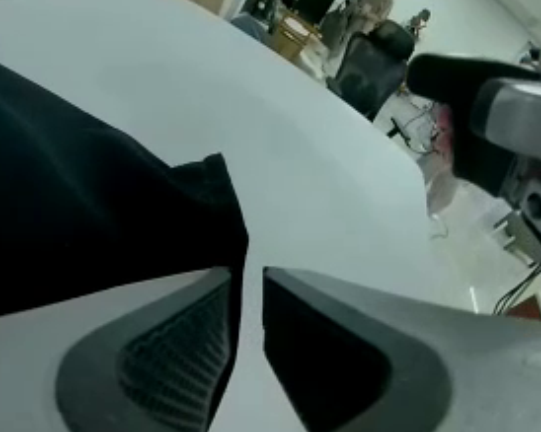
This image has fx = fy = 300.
Give the depth of the spot at <113, 34> relative to the camera. Answer: Looks like 28.5 centimeters.
Give the depth of the spot at <449, 269> relative to the camera. Answer: Looks like 212.1 centimeters.
Give the depth of the spot at <85, 217> relative to the camera. Answer: Looks like 16.4 centimeters.
Give the depth of the spot at <170, 367> relative to the camera. Answer: Looks like 8.1 centimeters.
